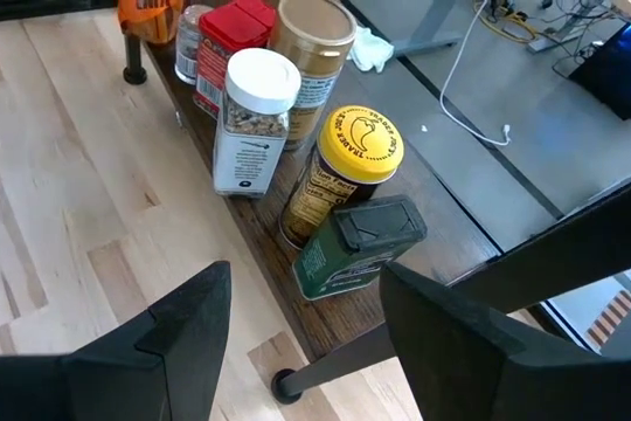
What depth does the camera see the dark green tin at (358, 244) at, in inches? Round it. 8 inches.
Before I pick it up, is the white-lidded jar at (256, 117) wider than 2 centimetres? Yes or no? Yes.
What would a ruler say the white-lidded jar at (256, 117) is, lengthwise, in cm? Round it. 11 centimetres.
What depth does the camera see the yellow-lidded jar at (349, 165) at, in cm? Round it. 21 centimetres.
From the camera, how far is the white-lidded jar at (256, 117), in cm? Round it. 23 centimetres.
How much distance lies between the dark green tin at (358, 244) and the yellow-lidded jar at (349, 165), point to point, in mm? 44 millimetres.
